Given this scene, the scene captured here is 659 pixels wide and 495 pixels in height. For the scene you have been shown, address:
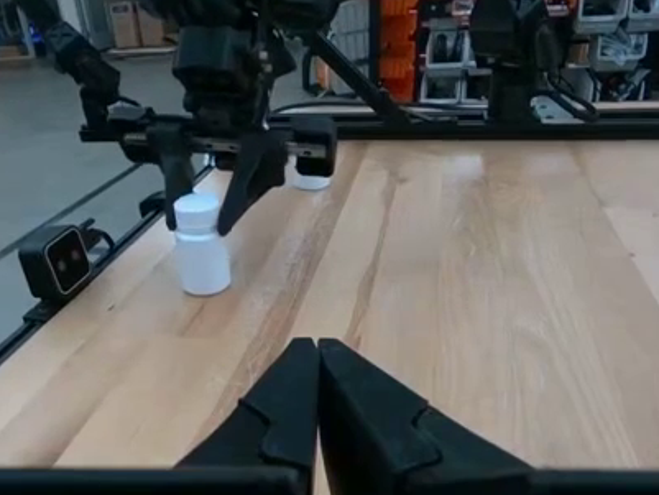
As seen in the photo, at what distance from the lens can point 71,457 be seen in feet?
0.86

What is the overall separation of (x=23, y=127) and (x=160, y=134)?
4.27m

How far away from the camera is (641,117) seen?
71.4 centimetres

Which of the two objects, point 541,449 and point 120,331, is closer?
point 541,449

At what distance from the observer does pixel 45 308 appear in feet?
1.27

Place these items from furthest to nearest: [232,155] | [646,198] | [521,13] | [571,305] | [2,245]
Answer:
[2,245], [521,13], [646,198], [232,155], [571,305]

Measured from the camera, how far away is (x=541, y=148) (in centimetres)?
68.3

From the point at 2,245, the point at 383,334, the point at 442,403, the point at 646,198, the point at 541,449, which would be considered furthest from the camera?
the point at 2,245

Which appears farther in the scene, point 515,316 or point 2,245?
point 2,245

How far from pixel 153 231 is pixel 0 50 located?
18.722 ft

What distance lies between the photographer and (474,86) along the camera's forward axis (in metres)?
2.26

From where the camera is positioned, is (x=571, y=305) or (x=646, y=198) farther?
(x=646, y=198)

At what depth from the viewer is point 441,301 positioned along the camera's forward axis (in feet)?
1.29

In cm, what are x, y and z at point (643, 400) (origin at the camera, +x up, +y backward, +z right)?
(-8.2, -30.3, 16.6)

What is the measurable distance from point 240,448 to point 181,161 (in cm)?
38.4

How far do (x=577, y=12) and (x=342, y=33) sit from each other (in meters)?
0.99

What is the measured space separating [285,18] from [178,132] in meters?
0.13

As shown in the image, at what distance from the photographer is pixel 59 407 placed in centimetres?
29.7

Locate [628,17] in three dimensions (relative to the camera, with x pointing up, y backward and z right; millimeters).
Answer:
(762, -1926, 980)

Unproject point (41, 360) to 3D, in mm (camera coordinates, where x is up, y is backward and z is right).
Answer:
(-77, -334, -195)

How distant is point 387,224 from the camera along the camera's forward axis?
0.51 m

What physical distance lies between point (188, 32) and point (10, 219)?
251.1 centimetres

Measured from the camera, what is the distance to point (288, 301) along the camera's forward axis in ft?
1.30
